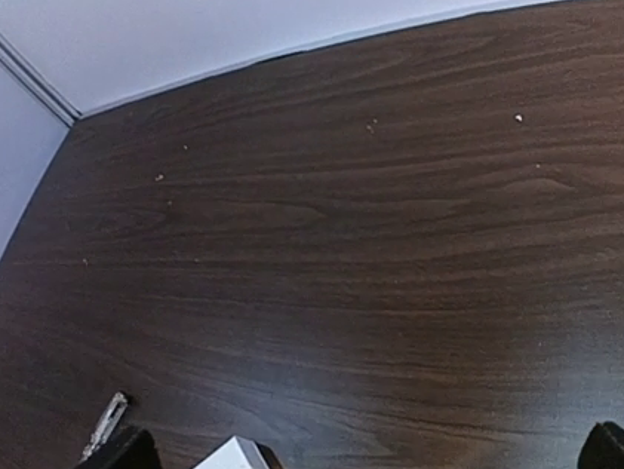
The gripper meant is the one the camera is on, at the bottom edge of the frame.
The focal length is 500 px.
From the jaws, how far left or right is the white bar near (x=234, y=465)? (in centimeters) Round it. 9 left
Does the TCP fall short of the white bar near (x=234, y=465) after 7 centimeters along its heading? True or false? True.
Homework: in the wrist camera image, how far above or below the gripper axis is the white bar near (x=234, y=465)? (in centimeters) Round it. 20 down
